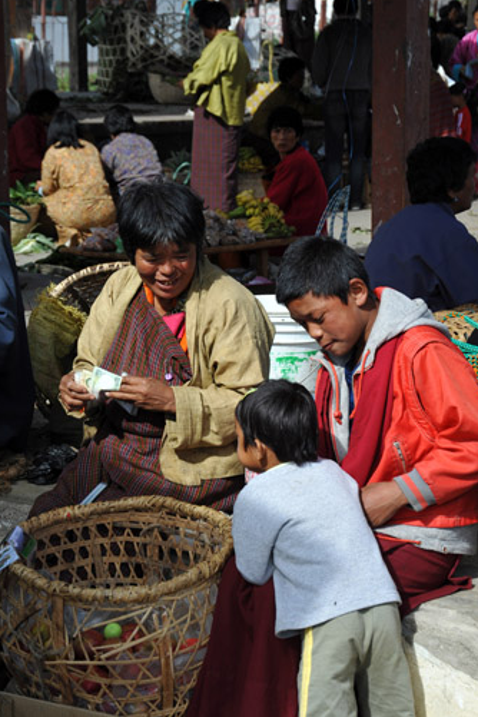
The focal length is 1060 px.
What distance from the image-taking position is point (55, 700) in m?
2.73

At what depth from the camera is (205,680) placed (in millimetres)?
2634

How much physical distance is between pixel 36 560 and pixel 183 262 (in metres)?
0.98

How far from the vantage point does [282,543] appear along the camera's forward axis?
8.29 ft

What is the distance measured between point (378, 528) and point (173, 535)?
0.68 metres

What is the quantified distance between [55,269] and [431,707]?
5686mm

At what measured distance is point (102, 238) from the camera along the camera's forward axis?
683cm

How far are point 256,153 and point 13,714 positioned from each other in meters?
7.97

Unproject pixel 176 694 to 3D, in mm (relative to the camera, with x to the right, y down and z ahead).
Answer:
(-160, 864, 2714)

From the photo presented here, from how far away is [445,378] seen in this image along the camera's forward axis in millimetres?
2588

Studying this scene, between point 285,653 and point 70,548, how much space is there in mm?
860

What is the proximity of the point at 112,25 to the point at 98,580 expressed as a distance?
11.5m

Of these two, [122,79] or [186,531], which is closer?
[186,531]

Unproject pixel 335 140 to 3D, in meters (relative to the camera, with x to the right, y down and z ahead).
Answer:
(0.91, -2.05, 10.04)

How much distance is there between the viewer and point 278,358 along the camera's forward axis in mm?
3491

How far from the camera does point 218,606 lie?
265 centimetres

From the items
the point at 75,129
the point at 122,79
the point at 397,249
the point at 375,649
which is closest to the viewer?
the point at 375,649

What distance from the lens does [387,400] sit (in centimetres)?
270

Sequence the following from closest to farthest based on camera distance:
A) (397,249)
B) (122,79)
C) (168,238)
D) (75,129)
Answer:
(168,238) < (397,249) < (75,129) < (122,79)

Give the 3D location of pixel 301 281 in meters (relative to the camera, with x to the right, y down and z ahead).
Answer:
(0.16, -0.20, 2.69)

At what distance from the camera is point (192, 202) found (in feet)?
10.1

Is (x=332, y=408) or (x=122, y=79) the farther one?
(x=122, y=79)

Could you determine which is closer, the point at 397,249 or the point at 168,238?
the point at 168,238
